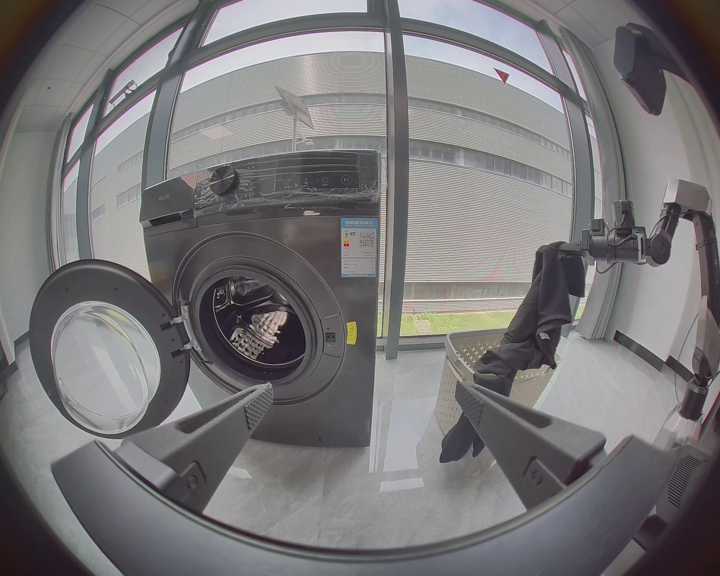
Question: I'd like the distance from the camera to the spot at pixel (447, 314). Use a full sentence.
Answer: The camera sees the spot at pixel (447, 314) at a depth of 114.1 centimeters.

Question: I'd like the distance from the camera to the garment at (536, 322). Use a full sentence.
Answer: The camera sees the garment at (536, 322) at a depth of 39.0 centimeters.

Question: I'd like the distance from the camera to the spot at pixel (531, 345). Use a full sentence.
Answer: The camera sees the spot at pixel (531, 345) at a depth of 39.2 centimeters.

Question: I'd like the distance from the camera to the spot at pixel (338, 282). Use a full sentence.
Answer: The camera sees the spot at pixel (338, 282) at a depth of 37.0 centimeters.

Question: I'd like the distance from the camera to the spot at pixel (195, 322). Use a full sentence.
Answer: The camera sees the spot at pixel (195, 322) at a depth of 39.8 centimeters.

